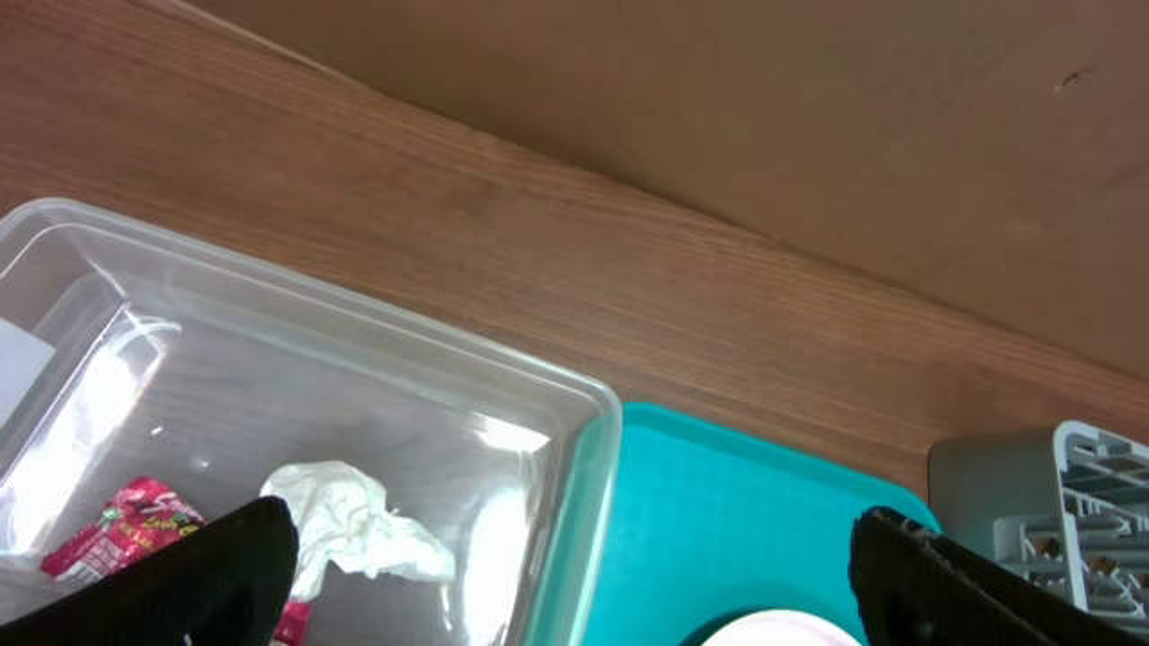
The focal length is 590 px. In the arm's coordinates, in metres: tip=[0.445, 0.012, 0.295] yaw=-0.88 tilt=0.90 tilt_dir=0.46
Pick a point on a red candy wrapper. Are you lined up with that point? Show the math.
Red candy wrapper: pixel (149, 519)
Spot straight below the gripper: (438, 562)
Gap right in the image ≈ -0.152 m
Gap up in the image ≈ 0.018 m
Image right, in the arm's axes = (cos(yaw), sin(yaw)) = (cos(-0.88), sin(-0.88)) = (0.637, -0.771)
Image up, in the arm's axes = (-sin(yaw), cos(yaw)) = (0.771, 0.637)
Move = gap right * image right + gap up * image up = -0.152 * (0.637, -0.771) + 0.018 * (0.771, 0.637) = (-0.083, 0.129) m
Target = tip + move = (0.445, 0.012) + (-0.083, 0.129) = (0.362, 0.141) m
Distance to move = sqrt((-0.083)^2 + 0.129^2) = 0.153 m
Lined up (within 0.02 m)? 0.153 >= 0.02, so no
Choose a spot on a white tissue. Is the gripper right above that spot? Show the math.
White tissue: pixel (352, 535)
Spot straight below the gripper: (438, 562)
Gap right in the image ≈ -0.048 m
Gap up in the image ≈ 0.012 m
Image right, in the arm's axes = (cos(yaw), sin(yaw)) = (cos(-0.88), sin(-0.88)) = (0.637, -0.771)
Image up, in the arm's axes = (-sin(yaw), cos(yaw)) = (0.771, 0.637)
Move = gap right * image right + gap up * image up = -0.048 * (0.637, -0.771) + 0.012 * (0.771, 0.637) = (-0.021, 0.045) m
Target = tip + move = (0.445, 0.012) + (-0.021, 0.045) = (0.424, 0.057) m
Distance to move = sqrt((-0.021)^2 + 0.045^2) = 0.050 m
Lined up (within 0.02 m)? 0.050 >= 0.02, so no
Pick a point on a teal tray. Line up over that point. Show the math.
Teal tray: pixel (736, 510)
Spot straight below the gripper: (438, 562)
Gap right in the image ≈ 0.213 m
Gap up in the image ≈ 0.039 m
Image right, in the arm's axes = (cos(yaw), sin(yaw)) = (cos(-0.88), sin(-0.88)) = (0.637, -0.771)
Image up, in the arm's axes = (-sin(yaw), cos(yaw)) = (0.771, 0.637)
Move = gap right * image right + gap up * image up = 0.213 * (0.637, -0.771) + 0.039 * (0.771, 0.637) = (0.166, -0.139) m
Target = tip + move = (0.445, 0.012) + (0.166, -0.139) = (0.611, -0.127) m
Distance to move = sqrt(0.166^2 + (-0.139)^2) = 0.217 m
Lined up before the move (within 0.02 m)? 0.217 >= 0.02, so no
